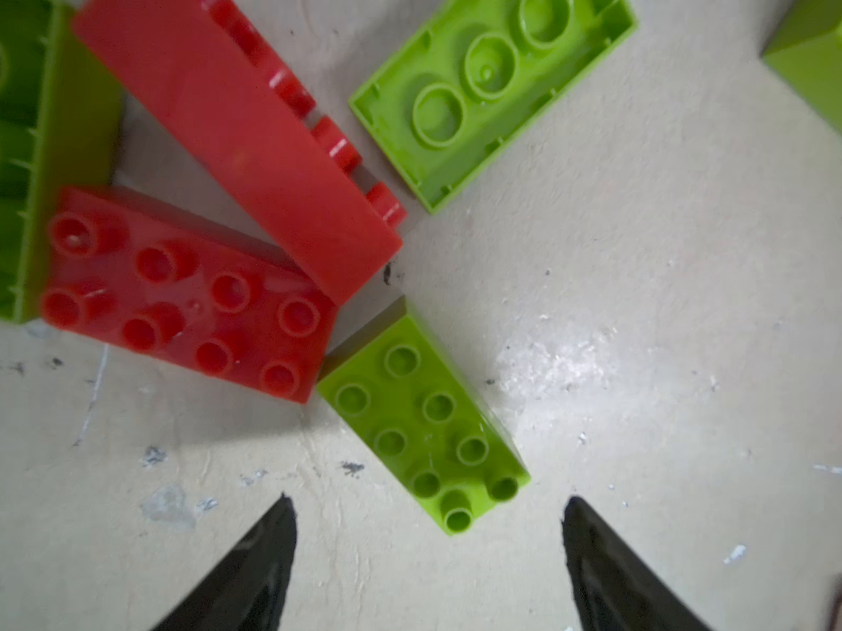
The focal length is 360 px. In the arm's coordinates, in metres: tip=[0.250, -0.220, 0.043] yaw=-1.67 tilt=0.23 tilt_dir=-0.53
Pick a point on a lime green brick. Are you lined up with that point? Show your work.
Lime green brick: at (393, 387)
Going straight down, the gripper lands at: (422, 486)
Error right in the picture ~ -0.007 m
Error up in the picture ~ 0.028 m
Picture right, in the arm's axes = (cos(yaw), sin(yaw)) = (cos(-1.67), sin(-1.67)) = (-0.099, -0.995)
Picture up, in the arm's axes = (-sin(yaw), cos(yaw)) = (0.995, -0.099)
Move = error right * picture right + error up * picture up = -0.007 * (-0.099, -0.995) + 0.028 * (0.995, -0.099) = (0.029, 0.004) m
Target = tip + move = (0.250, -0.220) + (0.029, 0.004) = (0.279, -0.216) m
Distance to move = sqrt(0.029**2 + 0.004**2) = 0.029 m
Lined up (within 0.02 m)? 0.029 >= 0.02, so no
